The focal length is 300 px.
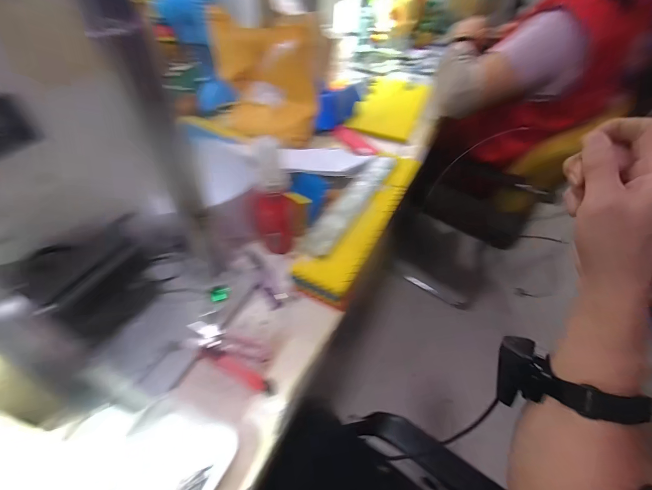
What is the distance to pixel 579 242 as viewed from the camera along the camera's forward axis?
0.28 metres

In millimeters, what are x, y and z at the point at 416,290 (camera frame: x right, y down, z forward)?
(400, 204, 1356)

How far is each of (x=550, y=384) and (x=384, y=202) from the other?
0.32 metres

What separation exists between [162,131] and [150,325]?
24.0 centimetres

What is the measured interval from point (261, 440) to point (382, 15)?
1207 mm

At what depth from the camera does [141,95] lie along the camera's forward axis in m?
0.25

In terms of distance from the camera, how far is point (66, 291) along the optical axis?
304 millimetres

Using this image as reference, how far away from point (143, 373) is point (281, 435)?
0.17 m

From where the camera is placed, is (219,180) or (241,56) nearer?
(219,180)

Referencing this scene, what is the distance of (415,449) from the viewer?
1.397ft

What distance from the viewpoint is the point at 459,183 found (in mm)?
937

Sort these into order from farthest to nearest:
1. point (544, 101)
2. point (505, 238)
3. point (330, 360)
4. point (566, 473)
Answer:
point (330, 360) → point (505, 238) → point (544, 101) → point (566, 473)

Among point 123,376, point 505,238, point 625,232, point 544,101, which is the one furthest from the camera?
point 505,238

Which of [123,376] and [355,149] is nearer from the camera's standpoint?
[123,376]

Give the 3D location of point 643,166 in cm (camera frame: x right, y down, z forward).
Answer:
(27.4, -6.7, 26.3)

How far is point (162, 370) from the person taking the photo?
0.35m

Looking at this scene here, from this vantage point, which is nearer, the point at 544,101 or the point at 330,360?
the point at 544,101

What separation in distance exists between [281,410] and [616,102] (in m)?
1.06

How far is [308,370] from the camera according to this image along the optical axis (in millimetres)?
373

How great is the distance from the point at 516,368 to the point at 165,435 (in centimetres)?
37.8

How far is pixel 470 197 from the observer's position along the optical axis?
3.068ft

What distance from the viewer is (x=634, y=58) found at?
2.335 ft

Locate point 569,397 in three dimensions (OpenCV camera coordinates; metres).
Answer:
(0.228, 0.142, 0.285)
